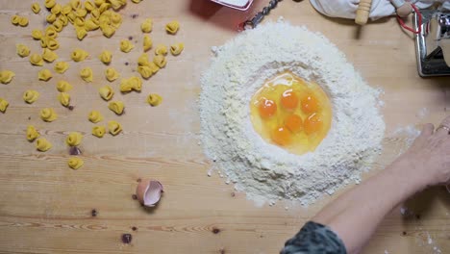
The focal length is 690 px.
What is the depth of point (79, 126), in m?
1.254
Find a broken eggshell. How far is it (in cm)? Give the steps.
Position in the image: (149, 192)
Endpoints: (142, 204), (156, 181)
Size in the image = √((156 − 142)² + (204 − 181)²) = 27 px
Real size ≈ 4.7 cm
Distance from the camera = focal length × real size / size in the image = 690 × 4.7 / 27 = 120.1 cm
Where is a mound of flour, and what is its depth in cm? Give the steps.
Position in the image: (274, 160)
Endpoints: (212, 60), (364, 169)
Size in the image = √((364 − 212)² + (169 − 60)²) = 187 px
Real size ≈ 32.9 cm
Distance from the camera = focal length × real size / size in the image = 690 × 32.9 / 187 = 121.4 cm
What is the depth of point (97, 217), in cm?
123.1
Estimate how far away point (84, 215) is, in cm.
123.2
